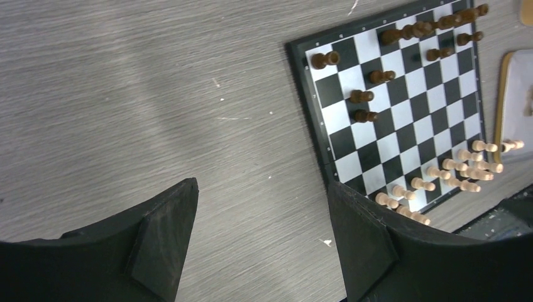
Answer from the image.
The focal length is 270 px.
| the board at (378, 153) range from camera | 345 mm |
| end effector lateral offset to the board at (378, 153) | 147 mm to the right |
